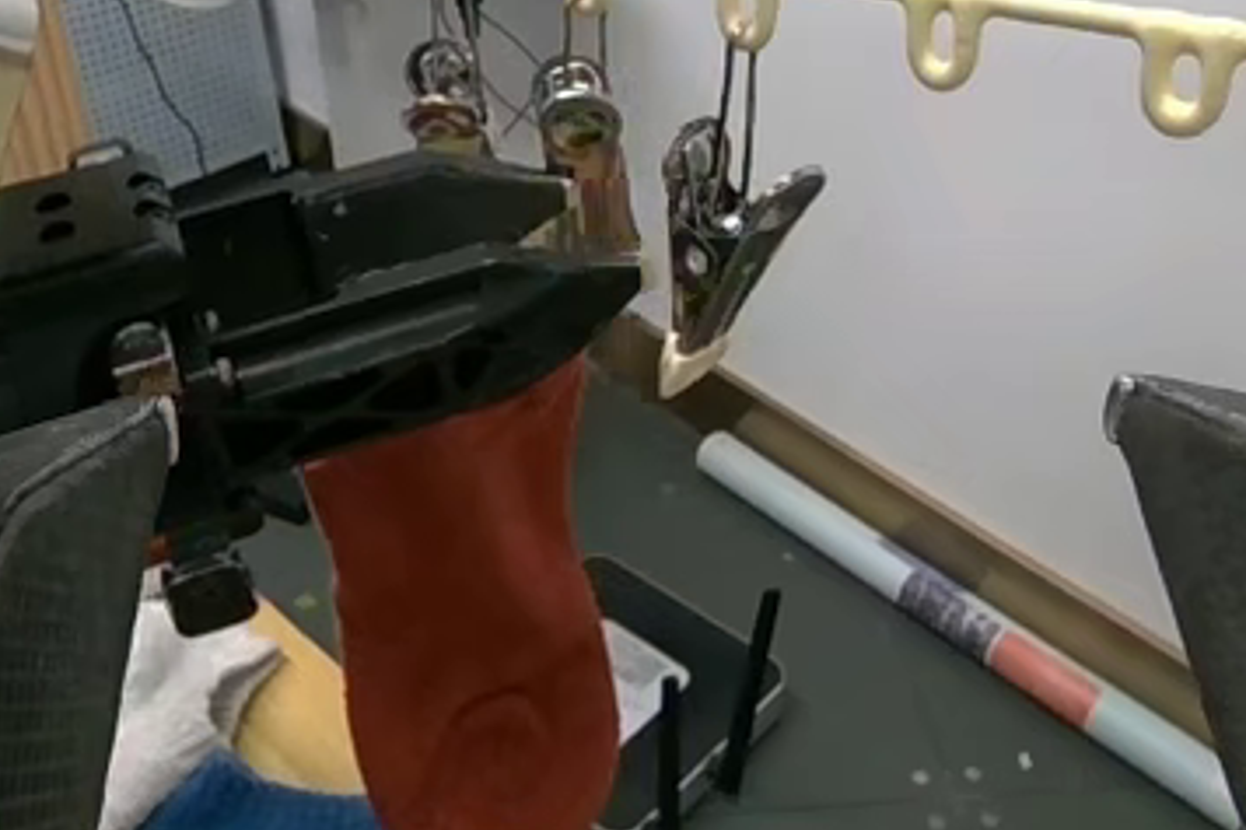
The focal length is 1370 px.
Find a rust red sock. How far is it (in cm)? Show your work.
Location: (477, 684)
Edge pixels: (346, 640), (597, 616)
Apparent span = sqrt((597 - 346)**2 + (640 - 616)**2) = 252 px
True span ~ 6.6 cm
Distance = focal length * true span / apparent span = 1370 * 6.6 / 252 = 35.9 cm
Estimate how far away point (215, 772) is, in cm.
39.0
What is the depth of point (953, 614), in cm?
122.4
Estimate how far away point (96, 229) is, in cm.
18.7
